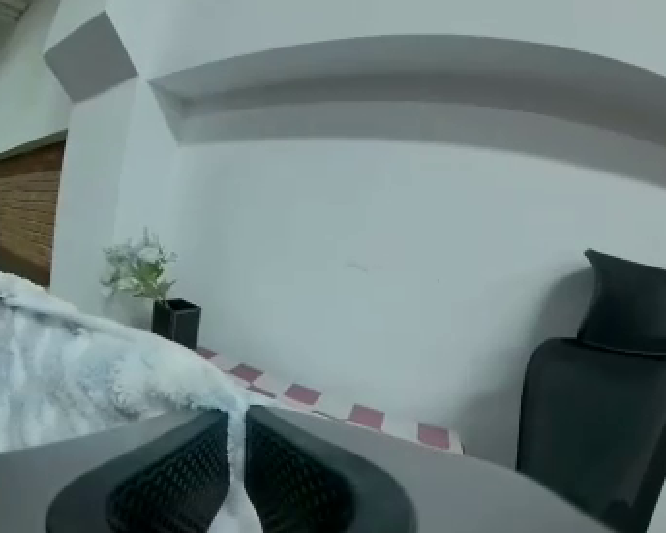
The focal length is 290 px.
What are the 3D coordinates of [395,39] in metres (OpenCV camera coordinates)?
(0.146, -0.423, 0.495)

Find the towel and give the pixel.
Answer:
(70,369)

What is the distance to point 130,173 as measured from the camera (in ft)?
2.084

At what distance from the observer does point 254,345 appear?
2.384ft

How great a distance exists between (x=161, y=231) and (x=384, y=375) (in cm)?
73.1

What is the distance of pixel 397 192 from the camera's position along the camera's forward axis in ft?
2.132

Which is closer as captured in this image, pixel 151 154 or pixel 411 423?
pixel 411 423

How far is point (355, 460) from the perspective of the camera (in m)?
0.073

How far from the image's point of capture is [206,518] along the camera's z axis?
7.7 centimetres

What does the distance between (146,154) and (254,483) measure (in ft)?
2.813

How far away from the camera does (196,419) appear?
0.284 ft

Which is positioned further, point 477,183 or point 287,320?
point 287,320

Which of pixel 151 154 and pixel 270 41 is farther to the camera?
pixel 151 154

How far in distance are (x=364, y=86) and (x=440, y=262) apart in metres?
0.436

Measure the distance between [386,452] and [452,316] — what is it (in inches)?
23.67

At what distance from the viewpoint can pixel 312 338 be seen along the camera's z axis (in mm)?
693

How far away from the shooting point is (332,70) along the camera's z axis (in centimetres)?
62.6

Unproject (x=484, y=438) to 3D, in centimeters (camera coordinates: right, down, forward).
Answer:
(35.7, 37.1, 60.7)
